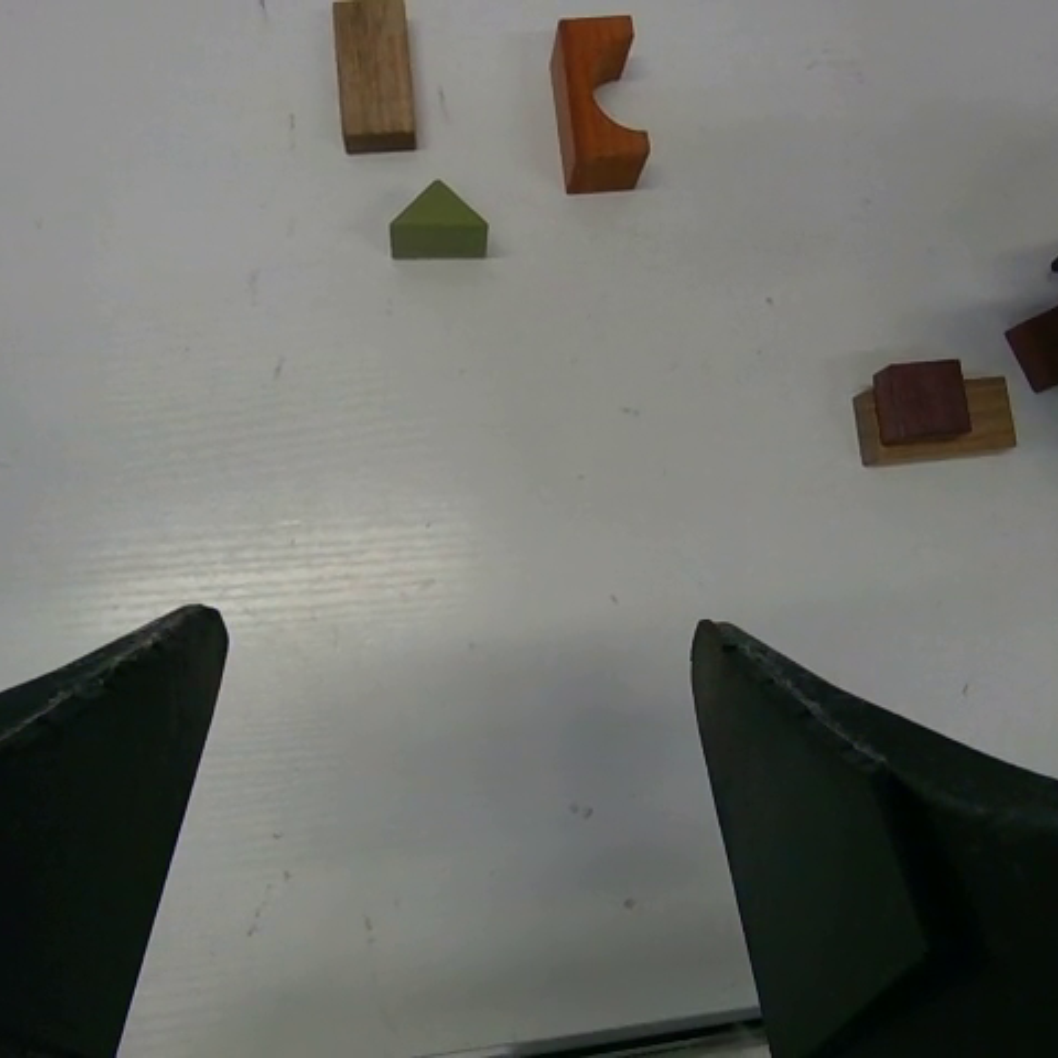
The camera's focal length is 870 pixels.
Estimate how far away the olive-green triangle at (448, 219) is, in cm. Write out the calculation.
Physical size ~ 3.4 cm
Opposite edges: (392, 221), (483, 218)
Size in pixels = sqrt((483 - 392)**2 + (221 - 218)**2) = 91 px
Distance from the camera = focal length * physical size / size in pixels = 870 * 3.4 / 91 = 32.5 cm
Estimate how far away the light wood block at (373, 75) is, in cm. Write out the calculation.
Physical size ~ 2.9 cm
Opposite edges: (338, 78), (410, 72)
Size in pixels = sqrt((410 - 338)**2 + (78 - 72)**2) = 72 px
Distance from the camera = focal length * physical size / size in pixels = 870 * 2.9 / 72 = 35.0 cm
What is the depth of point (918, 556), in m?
0.355
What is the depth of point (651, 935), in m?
0.334
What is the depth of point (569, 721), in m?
0.341
